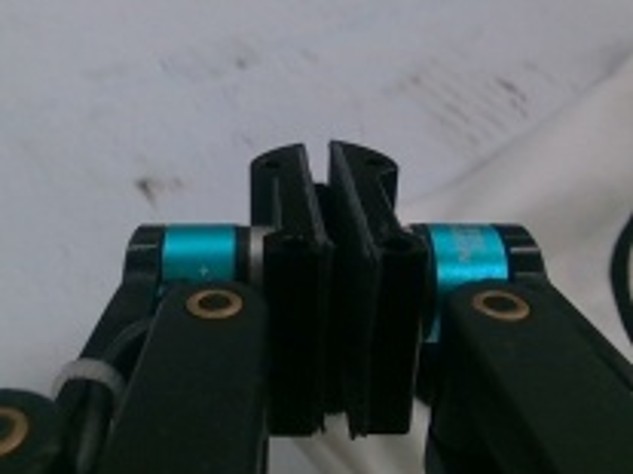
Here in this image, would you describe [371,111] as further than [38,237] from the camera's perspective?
Yes

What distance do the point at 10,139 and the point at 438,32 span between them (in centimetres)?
20.8

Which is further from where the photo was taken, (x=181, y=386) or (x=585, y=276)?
(x=585, y=276)

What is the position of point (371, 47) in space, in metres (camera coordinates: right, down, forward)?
(0.022, -0.079, 0.276)

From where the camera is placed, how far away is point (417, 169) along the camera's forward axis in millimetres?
229

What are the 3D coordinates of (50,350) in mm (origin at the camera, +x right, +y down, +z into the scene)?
(-56, 24, 137)

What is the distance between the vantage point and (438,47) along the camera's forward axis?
298mm

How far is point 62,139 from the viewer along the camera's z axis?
0.18m

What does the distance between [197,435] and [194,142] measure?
0.15 m

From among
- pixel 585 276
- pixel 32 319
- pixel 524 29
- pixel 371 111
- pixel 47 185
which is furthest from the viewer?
pixel 524 29

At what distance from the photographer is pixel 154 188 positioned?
0.585ft

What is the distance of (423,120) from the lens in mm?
251

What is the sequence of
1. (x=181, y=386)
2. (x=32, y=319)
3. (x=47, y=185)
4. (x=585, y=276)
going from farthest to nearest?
(x=585, y=276) > (x=47, y=185) > (x=32, y=319) > (x=181, y=386)

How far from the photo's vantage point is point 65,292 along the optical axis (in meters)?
0.15

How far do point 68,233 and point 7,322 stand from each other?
29mm

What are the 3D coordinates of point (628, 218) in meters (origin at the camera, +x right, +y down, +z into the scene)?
(0.113, -0.007, 0.254)

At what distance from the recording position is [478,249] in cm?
9.1

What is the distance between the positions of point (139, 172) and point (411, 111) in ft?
0.38

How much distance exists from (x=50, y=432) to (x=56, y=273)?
0.331 ft

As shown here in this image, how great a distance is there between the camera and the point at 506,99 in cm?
28.7

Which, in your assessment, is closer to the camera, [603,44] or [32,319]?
[32,319]

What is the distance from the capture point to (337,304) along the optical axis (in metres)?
0.10

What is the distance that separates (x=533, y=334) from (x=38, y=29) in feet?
0.63
